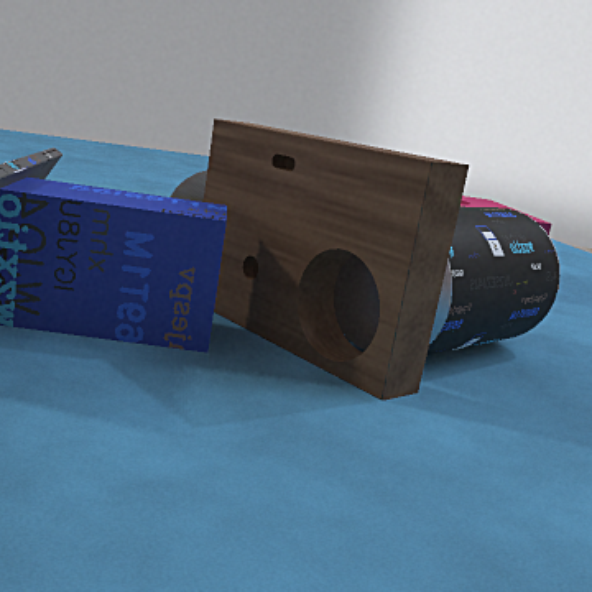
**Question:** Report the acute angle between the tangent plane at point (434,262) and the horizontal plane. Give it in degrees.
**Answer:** 90

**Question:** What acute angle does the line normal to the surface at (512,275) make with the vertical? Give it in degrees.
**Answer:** 72

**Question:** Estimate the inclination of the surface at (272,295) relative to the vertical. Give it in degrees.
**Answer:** 0

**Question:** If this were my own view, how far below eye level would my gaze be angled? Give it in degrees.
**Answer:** 14

